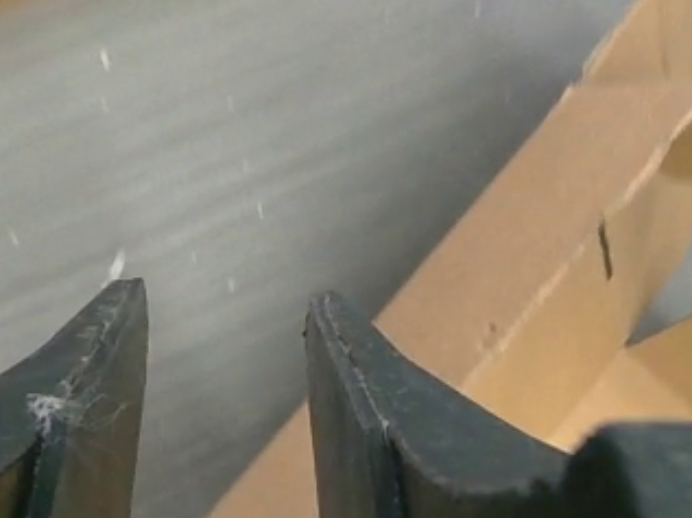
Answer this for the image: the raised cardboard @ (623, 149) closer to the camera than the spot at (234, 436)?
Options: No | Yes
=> Yes
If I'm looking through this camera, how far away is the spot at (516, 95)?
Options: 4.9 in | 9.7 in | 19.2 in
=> 19.2 in
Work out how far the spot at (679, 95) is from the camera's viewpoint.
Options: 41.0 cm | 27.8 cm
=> 27.8 cm
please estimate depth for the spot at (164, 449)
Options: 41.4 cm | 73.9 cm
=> 41.4 cm
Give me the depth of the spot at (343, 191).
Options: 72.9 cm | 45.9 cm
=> 45.9 cm
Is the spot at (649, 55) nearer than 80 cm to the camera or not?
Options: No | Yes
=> Yes
